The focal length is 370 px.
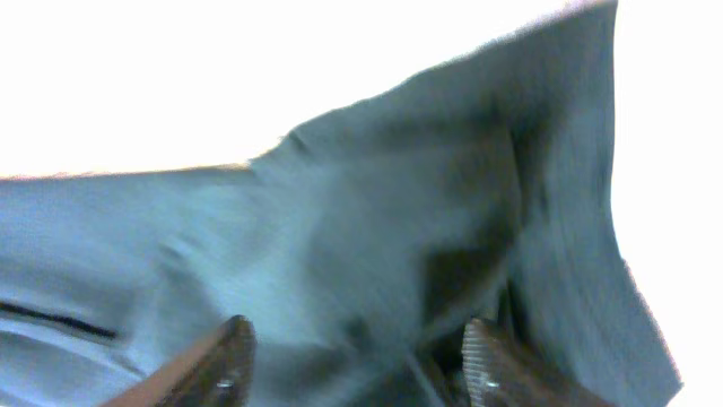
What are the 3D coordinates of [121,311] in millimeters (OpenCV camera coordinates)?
(-139, 64, 214)

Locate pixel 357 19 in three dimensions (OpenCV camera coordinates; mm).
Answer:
(0, -72, 144)

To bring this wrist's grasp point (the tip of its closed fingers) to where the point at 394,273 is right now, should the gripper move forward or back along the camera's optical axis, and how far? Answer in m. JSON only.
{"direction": "forward", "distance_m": 0.071}

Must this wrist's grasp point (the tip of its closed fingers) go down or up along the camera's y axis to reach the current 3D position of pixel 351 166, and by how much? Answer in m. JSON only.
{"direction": "up", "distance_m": 0.050}

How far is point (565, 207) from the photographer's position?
14.8 centimetres

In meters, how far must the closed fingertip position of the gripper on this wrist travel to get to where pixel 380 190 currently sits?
0.077

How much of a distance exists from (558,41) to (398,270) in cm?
10.9

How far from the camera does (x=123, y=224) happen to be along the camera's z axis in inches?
7.96

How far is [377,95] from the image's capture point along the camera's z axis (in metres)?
0.151

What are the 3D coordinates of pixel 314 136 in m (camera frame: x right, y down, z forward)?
(-0.019, -0.029, 0.162)

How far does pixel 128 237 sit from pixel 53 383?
122 mm

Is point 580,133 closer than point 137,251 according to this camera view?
Yes

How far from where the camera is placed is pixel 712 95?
0.125 meters

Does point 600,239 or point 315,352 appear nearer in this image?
point 600,239

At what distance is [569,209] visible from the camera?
147mm

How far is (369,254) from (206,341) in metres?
0.099

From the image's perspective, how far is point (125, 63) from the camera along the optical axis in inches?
6.81

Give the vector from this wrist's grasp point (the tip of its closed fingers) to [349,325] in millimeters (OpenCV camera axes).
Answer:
(-4, 24, 81)

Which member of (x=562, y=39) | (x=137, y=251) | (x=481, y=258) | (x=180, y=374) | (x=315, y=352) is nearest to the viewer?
(x=180, y=374)

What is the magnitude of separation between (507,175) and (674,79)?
6.3cm

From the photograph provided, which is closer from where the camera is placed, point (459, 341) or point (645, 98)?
point (645, 98)

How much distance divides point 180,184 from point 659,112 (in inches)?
8.19

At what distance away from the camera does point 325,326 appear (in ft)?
0.583

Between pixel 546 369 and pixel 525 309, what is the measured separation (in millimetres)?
108

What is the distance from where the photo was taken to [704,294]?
14.7 cm

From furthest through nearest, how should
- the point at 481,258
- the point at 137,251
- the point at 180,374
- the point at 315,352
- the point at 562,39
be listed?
the point at 137,251, the point at 315,352, the point at 481,258, the point at 562,39, the point at 180,374

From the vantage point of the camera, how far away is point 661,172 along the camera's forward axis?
0.136 metres
